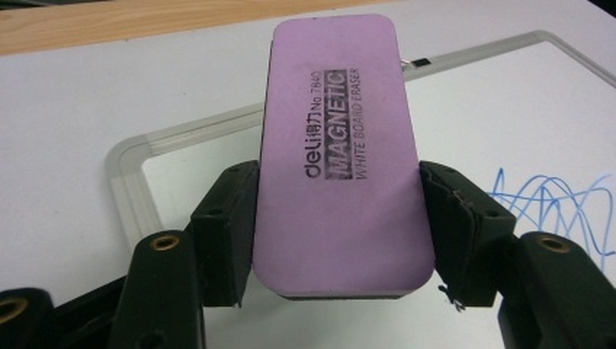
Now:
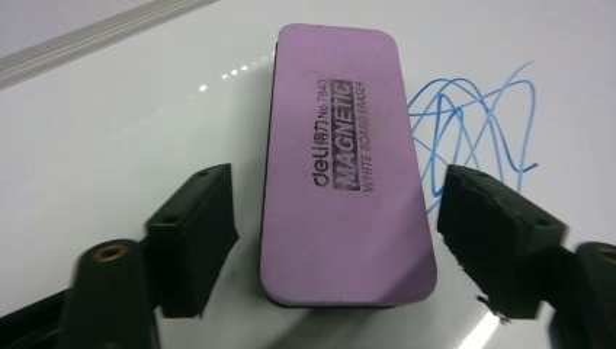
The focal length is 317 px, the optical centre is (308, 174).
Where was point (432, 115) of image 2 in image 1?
[537, 201]
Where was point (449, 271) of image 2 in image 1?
hidden
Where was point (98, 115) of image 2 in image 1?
hidden
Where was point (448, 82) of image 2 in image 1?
[547, 178]
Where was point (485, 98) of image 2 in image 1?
[575, 196]
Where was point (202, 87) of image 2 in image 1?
hidden
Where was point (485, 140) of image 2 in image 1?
[576, 227]
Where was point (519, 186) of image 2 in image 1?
[603, 265]
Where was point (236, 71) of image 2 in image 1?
hidden
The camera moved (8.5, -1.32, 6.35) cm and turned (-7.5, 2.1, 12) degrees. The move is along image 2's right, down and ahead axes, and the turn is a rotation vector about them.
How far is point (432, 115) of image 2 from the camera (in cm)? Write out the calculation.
In image 1: (537, 201)
Lens distortion: small
Corrected for the turn = (537, 201) rotated by (7.5, -2.1, -12) degrees = (518, 113)
Shift in x = 518 - 432 = 86 px
Pixels from centre = 518 - 308 = 210 px
Depth = (focal length * move right - pixels from centre * move ahead) / shift = (317 * 8.5 - 210 * 6.35) / 86 = (2694.5 - 1333.5) / 86 = 1361 / 86 = 15.8 cm
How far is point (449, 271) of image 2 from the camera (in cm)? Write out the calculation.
In image 1: hidden, so can't triangulate
Estimated depth: about 11.8 cm
